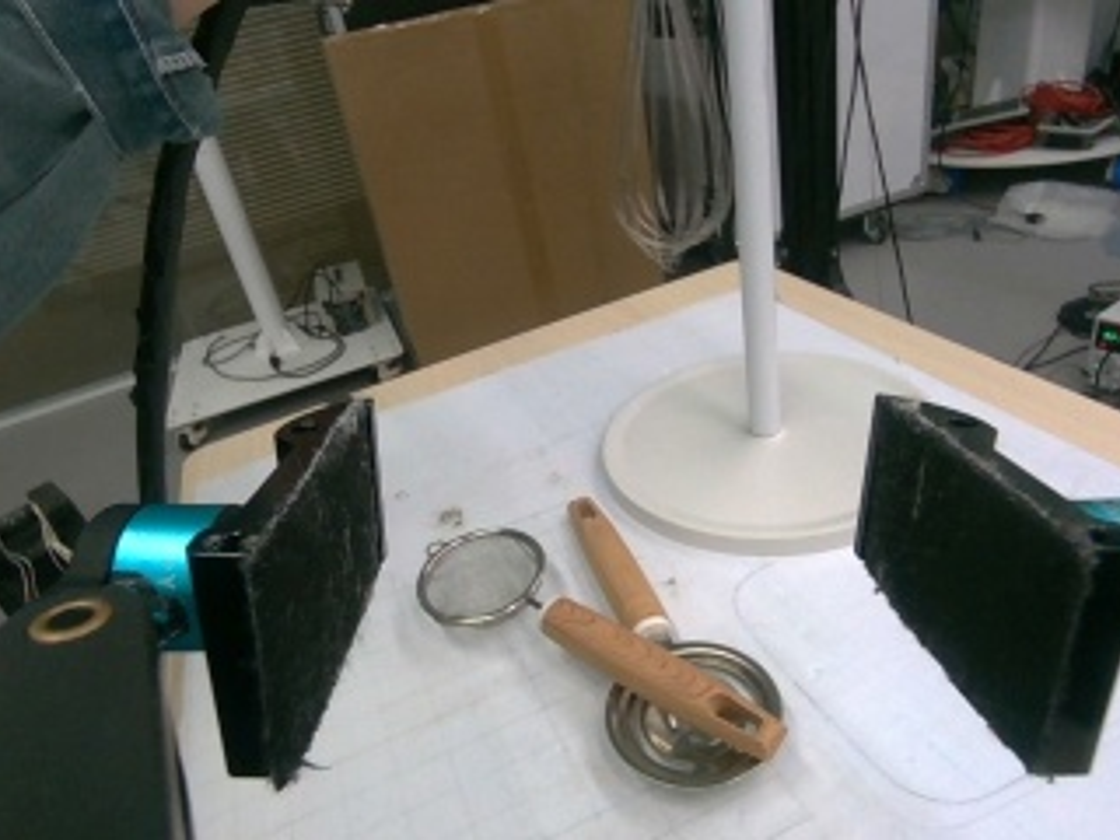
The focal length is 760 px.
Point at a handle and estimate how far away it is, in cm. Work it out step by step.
Location: (649, 670)
Edges: (543, 612), (778, 743)
Size in the image = sqrt((778 - 543)**2 + (743 - 612)**2) = 269 px
True size ~ 11.7 cm
Distance = focal length * true size / size in the image = 760 * 11.7 / 269 = 33.1 cm
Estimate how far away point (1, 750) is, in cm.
4.8
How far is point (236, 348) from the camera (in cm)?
251.0
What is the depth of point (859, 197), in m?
2.355
